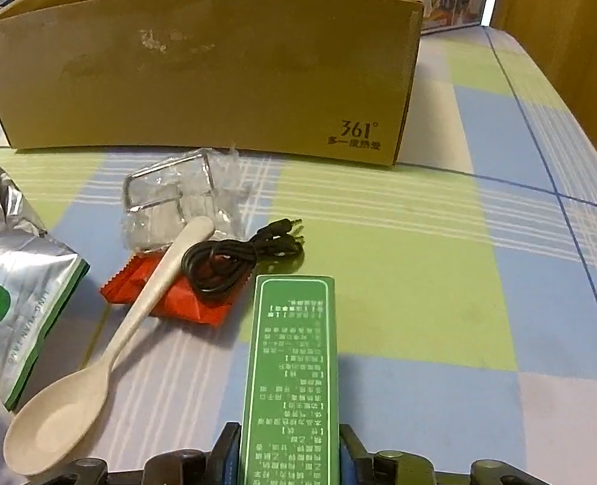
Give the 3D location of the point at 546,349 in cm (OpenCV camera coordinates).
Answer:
(14.2, 5.5, 22.4)

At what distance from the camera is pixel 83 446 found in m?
0.174

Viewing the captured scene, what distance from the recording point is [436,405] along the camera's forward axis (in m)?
0.199

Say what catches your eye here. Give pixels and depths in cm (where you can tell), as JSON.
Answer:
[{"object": "coiled black cable", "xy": [240, 259]}, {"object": "red packet", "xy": [191, 302], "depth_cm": 21.2}, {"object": "pale spoon", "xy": [94, 385], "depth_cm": 19.5}, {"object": "clear plastic package", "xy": [173, 205]}, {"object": "long green medicine box", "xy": [293, 380], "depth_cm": 12.0}, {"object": "open cardboard box", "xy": [198, 71], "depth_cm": 29.2}]

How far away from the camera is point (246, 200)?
302mm

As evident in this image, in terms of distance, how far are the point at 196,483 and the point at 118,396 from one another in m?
0.133

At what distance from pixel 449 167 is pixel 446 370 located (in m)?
0.184

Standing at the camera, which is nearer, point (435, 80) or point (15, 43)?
point (15, 43)

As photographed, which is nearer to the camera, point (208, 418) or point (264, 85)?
point (208, 418)

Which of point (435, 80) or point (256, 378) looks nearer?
point (256, 378)

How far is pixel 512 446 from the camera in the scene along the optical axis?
0.182 meters

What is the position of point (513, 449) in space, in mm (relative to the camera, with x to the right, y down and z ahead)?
(105, 94, 181)

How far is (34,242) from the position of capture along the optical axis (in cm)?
20.5

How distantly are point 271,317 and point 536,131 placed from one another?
15.50 inches

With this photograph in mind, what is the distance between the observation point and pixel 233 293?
224 millimetres

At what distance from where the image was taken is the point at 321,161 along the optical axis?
1.108 feet

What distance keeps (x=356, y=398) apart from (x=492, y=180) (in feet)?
0.736

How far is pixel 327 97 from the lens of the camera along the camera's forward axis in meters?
0.297
